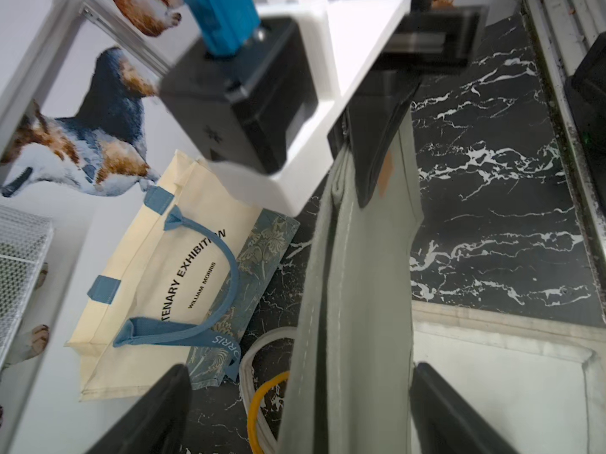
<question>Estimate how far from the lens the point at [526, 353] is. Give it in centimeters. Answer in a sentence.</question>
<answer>From where the picture was taken, the point at [526, 353] is about 30.5cm away.</answer>
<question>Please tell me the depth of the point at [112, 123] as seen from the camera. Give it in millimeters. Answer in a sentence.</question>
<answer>The depth of the point at [112, 123] is 600mm.</answer>
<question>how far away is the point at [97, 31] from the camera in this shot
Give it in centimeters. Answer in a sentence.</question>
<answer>The depth of the point at [97, 31] is 59.1cm.</answer>
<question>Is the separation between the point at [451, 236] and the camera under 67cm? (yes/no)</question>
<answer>yes</answer>
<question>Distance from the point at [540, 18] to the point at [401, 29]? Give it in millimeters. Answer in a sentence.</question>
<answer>The Euclidean distance from the point at [401, 29] to the point at [540, 18] measures 543mm.</answer>
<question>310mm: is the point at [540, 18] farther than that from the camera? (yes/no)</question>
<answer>yes</answer>
